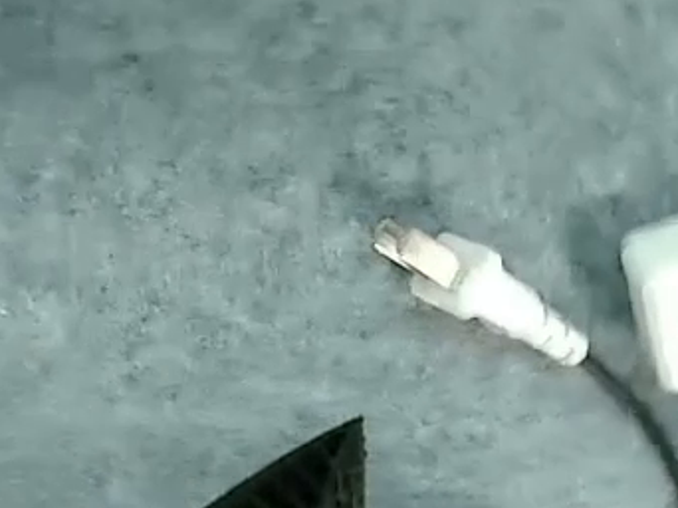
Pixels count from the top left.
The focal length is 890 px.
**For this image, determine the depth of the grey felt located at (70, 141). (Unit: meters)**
The distance between the lens and the grey felt located at (70, 141) is 0.183 m.

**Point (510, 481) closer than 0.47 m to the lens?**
Yes.

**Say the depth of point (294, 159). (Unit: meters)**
Point (294, 159) lies at roughly 0.182 m from the camera.

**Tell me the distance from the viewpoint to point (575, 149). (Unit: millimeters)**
Along the camera's viewing axis, point (575, 149) is 179 mm out.

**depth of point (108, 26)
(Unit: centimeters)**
The distance from the camera to point (108, 26) is 17.3 cm.

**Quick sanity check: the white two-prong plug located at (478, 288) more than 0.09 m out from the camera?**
Yes.

